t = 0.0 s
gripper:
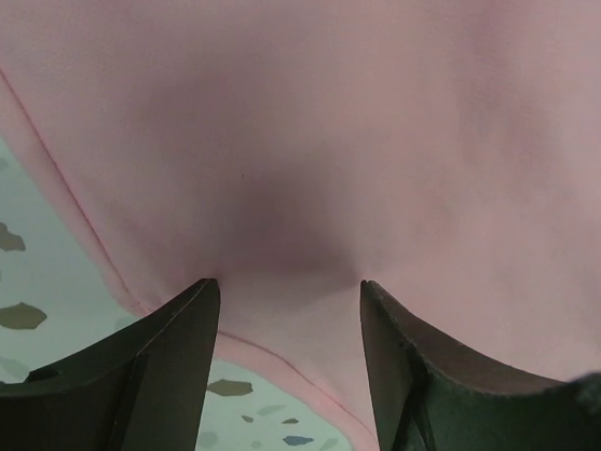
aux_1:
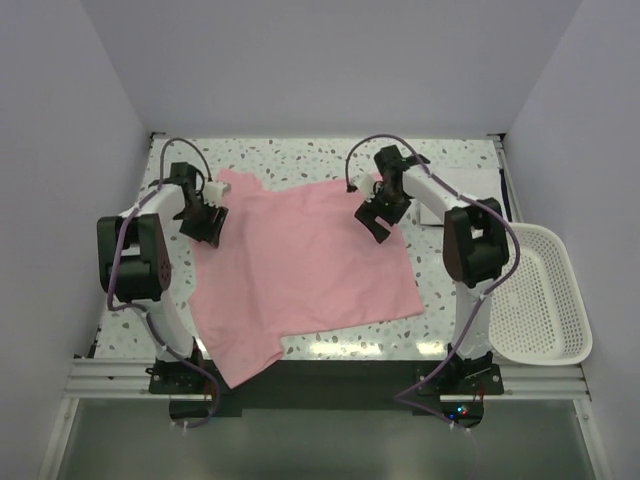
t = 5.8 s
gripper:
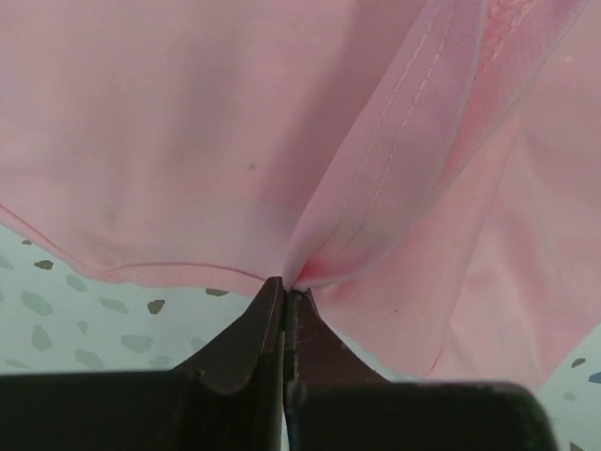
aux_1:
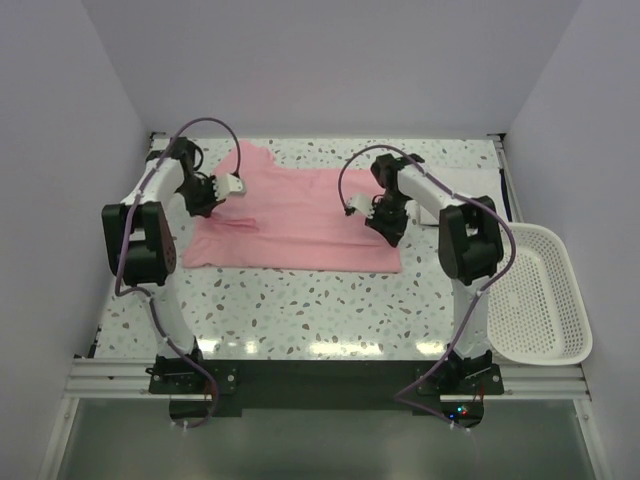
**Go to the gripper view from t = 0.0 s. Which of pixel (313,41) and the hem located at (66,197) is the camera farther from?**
hem located at (66,197)

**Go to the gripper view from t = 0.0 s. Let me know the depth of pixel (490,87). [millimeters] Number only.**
125

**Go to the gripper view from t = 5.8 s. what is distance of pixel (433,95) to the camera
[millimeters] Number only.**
136

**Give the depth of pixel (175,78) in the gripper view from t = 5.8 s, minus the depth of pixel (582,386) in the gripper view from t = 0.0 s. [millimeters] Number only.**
128

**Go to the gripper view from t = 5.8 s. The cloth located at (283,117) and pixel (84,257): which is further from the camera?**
pixel (84,257)

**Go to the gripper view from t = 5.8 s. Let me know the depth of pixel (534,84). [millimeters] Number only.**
149

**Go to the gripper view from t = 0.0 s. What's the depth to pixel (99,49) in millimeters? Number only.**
114

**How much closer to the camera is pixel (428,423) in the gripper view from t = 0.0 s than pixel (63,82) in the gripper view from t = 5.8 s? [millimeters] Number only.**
102

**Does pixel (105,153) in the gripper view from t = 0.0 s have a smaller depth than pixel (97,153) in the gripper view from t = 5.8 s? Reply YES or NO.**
YES

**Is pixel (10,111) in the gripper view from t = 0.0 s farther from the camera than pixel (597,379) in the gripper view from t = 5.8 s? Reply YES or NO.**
NO

